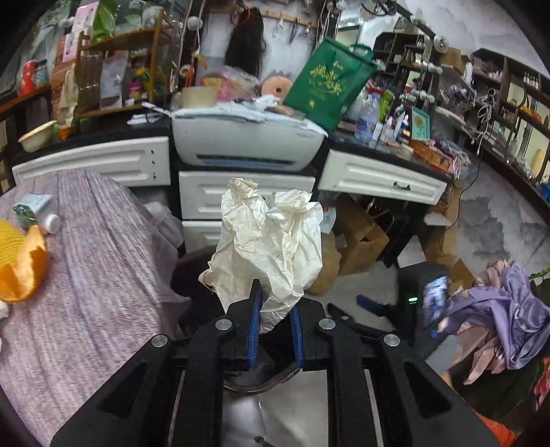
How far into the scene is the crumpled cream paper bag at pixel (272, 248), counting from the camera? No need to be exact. 4 in
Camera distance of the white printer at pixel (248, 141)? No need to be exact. 20 in
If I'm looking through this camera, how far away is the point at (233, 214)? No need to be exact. 5 in
